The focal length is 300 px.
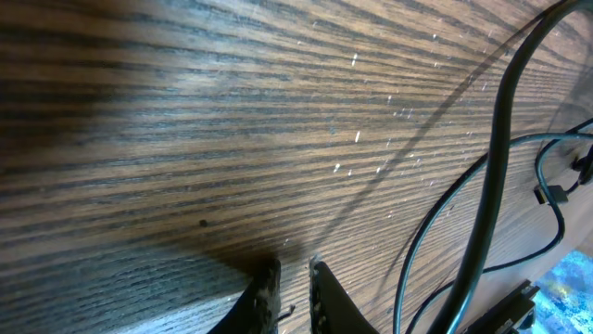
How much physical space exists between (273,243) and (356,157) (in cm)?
3.6

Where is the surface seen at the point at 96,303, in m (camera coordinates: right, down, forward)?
(-0.044, 0.030, 0.066)

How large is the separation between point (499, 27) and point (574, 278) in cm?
99.7

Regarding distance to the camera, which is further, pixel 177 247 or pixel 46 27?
pixel 177 247

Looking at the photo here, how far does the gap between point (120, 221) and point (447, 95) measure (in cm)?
10.3

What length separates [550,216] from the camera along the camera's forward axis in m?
0.332

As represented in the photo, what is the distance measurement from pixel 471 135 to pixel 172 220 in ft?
0.398

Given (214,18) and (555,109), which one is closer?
(214,18)

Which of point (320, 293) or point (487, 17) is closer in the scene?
point (320, 293)

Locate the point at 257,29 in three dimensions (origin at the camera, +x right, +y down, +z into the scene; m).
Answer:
(-0.008, -0.026, 0.057)

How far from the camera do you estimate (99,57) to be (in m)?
0.046

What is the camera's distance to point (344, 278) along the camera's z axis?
0.411 ft

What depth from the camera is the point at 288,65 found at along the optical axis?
2.53 inches

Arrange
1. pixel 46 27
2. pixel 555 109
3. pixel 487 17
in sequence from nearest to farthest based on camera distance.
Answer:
pixel 46 27
pixel 487 17
pixel 555 109

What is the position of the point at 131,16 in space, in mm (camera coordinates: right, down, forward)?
(-25, -23, 45)

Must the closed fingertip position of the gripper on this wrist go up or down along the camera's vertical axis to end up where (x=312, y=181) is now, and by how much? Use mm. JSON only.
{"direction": "up", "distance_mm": 30}

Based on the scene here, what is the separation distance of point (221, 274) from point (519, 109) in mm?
152

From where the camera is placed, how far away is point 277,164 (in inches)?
2.98

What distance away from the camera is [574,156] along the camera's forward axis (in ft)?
0.832

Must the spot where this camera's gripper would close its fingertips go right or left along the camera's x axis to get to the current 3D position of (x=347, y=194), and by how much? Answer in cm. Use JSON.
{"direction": "right", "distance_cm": 1.7}

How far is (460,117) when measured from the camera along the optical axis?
0.115 m

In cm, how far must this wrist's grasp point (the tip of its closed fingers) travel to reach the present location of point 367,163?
4.2

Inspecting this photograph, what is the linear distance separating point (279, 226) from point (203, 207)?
0.025 metres

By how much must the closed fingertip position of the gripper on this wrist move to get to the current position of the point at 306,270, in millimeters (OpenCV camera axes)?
(4, 2, 11)

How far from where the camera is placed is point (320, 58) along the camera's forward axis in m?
0.068

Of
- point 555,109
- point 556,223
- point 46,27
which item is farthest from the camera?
point 556,223

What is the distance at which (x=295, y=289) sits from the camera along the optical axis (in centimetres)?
10.8
